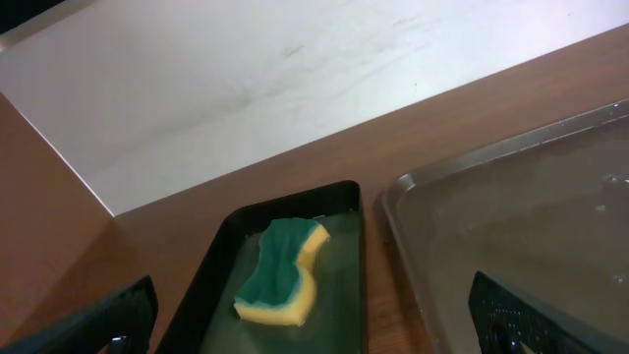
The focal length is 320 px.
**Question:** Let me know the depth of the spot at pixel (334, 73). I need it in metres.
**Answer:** 0.568

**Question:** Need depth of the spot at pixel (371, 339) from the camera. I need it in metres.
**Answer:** 0.256

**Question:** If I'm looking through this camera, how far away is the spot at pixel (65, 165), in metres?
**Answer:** 0.651

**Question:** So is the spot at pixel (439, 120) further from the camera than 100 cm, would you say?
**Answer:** no

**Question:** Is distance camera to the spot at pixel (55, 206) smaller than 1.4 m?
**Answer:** yes

